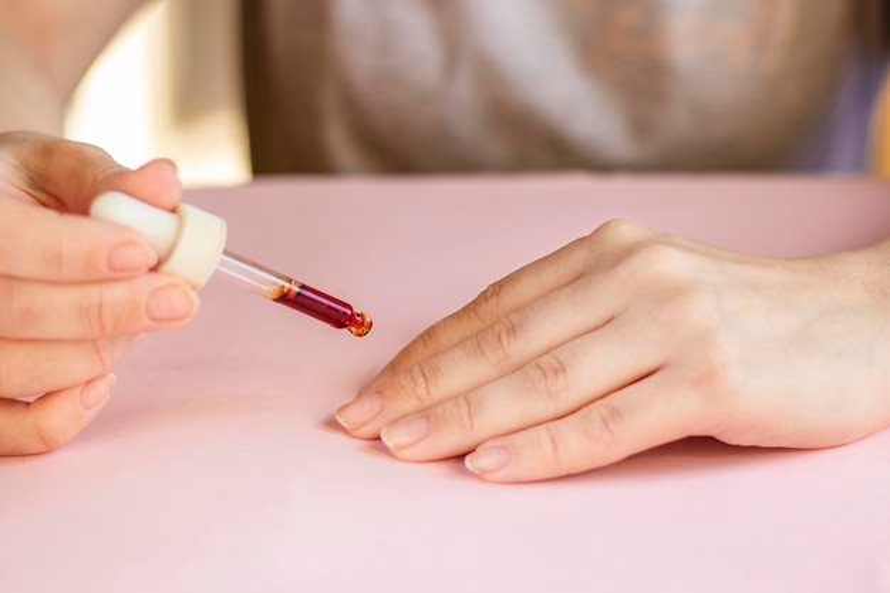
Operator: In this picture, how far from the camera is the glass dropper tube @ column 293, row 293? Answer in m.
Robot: Depth: 0.525 m.
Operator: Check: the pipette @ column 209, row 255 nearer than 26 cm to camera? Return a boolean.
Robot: False
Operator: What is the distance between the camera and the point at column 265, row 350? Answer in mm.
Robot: Maybe 587 mm.
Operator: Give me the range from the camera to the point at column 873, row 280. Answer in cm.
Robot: Around 55.9 cm.
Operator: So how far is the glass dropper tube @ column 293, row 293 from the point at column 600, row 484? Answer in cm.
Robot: I'd say 11.2 cm.
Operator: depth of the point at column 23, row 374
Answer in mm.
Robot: Depth: 498 mm.
